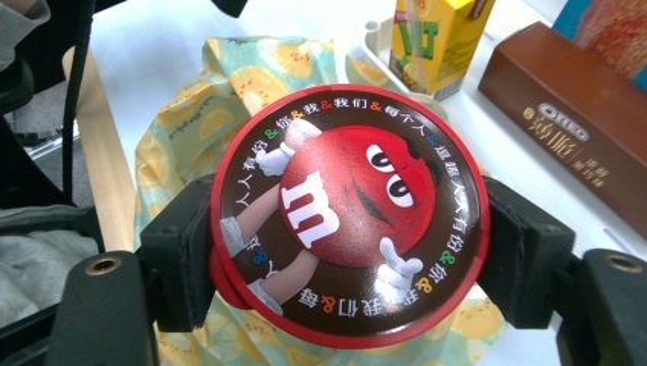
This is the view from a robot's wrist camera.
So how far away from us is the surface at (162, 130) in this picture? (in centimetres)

21.9cm

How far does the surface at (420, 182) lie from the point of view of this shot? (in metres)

0.082m

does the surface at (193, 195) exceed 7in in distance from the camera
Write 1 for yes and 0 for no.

0

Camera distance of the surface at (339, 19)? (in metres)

0.382m

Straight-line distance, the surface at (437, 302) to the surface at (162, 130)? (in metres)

0.205m

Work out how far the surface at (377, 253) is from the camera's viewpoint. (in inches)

3.0in

